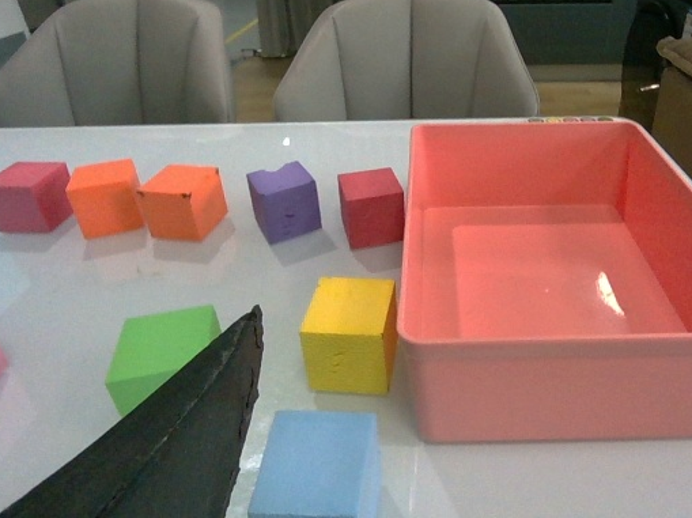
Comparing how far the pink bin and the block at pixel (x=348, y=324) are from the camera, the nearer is the block.
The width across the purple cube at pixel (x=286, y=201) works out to 68 mm.
